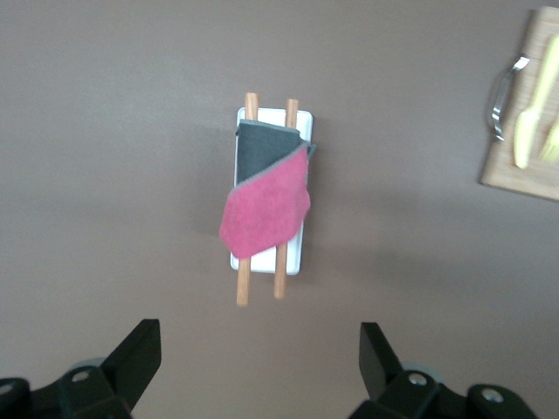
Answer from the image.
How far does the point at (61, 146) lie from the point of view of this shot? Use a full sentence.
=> From the viewpoint of this photo, the point at (61, 146) is 507 millimetres away.
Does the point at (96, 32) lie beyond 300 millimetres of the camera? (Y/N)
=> Y
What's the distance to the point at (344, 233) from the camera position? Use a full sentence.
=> The camera is separated from the point at (344, 233) by 513 millimetres.
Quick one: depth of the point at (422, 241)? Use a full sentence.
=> Measured from the camera, the point at (422, 241) is 510 millimetres away.
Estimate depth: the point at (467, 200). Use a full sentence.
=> The picture puts the point at (467, 200) at a depth of 498 millimetres.
